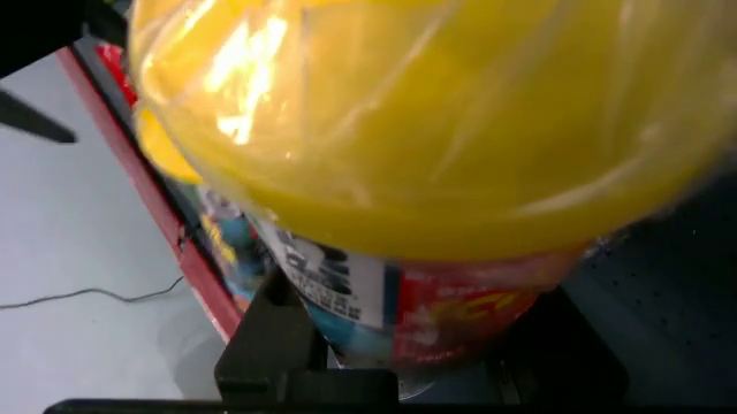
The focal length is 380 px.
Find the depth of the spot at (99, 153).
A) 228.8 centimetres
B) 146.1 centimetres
B)
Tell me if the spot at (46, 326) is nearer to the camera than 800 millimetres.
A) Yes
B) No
B)
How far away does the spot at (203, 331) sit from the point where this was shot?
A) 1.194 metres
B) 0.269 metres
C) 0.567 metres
A)
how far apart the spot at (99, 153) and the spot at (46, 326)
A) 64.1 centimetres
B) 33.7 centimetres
A)
